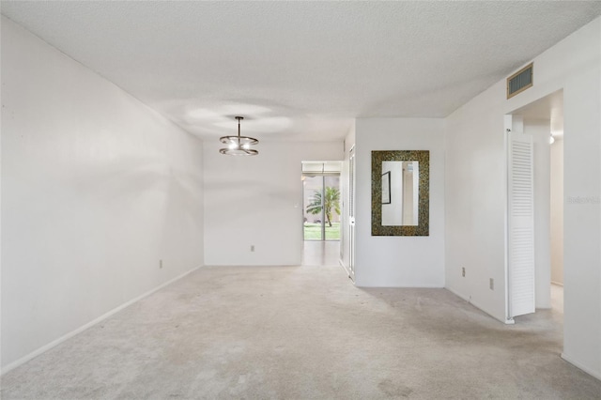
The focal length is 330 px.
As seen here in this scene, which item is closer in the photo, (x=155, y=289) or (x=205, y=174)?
(x=155, y=289)

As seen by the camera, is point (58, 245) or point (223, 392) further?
point (58, 245)

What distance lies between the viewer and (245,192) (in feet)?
21.8

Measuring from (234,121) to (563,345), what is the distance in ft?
15.1

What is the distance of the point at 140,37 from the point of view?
256cm

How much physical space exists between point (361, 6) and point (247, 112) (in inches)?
106

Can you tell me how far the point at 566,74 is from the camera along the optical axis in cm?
259

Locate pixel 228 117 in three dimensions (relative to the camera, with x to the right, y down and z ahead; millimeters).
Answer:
(-1056, -1208, 4898)

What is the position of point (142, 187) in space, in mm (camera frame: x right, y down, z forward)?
(-2018, -162, 4250)

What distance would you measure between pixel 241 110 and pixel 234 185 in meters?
2.38

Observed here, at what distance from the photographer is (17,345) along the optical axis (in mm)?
2408

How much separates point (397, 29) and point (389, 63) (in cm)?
61

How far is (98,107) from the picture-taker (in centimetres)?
335

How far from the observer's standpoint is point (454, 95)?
12.8 feet

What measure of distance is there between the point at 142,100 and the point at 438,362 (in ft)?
13.7

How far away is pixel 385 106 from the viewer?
14.4 feet

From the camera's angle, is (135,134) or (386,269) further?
(386,269)

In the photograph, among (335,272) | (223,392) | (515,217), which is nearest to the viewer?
(223,392)

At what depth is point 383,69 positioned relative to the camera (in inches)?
126

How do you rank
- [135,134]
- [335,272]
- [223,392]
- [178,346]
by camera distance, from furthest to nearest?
[335,272] → [135,134] → [178,346] → [223,392]

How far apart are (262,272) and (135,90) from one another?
137 inches

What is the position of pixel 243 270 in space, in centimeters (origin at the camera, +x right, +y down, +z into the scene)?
(-103, 129, 604)

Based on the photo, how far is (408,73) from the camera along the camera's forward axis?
3.29 meters
